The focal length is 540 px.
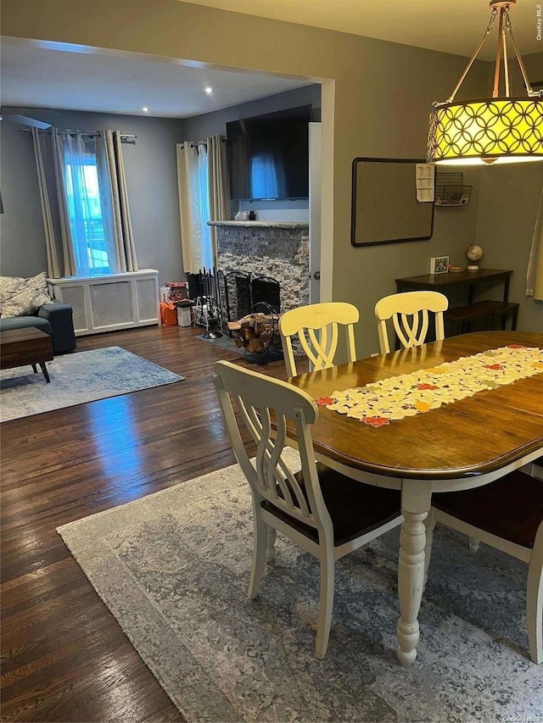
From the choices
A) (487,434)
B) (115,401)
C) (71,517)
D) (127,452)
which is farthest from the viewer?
(115,401)

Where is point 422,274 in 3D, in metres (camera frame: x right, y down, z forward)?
(1.22, -0.70, 4.31)

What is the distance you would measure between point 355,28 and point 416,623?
329 cm

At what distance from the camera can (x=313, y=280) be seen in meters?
4.54

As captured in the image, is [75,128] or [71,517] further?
[75,128]

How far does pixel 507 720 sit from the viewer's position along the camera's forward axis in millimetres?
1578

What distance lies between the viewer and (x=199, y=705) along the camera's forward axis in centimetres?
165

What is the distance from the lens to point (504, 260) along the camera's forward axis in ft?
14.7

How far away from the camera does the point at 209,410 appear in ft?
13.5

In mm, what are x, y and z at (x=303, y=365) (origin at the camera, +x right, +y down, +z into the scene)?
(309, 41, 5211)

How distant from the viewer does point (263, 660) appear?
181cm

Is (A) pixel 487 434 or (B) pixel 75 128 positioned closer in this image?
(A) pixel 487 434

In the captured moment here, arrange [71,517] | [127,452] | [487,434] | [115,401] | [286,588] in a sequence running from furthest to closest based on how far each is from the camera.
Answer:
[115,401] > [127,452] > [71,517] > [286,588] > [487,434]

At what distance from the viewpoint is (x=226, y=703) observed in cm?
166

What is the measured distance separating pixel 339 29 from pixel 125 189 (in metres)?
4.07

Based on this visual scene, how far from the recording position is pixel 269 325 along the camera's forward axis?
5430mm

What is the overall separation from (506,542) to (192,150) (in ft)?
21.0

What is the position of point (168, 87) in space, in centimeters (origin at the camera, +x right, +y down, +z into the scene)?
(-97, -258, 505)

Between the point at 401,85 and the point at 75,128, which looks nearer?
the point at 401,85

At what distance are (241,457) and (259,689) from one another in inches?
28.9

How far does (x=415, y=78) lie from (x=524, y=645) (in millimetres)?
3620

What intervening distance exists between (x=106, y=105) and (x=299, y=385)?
518 cm

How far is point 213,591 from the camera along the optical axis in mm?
2156
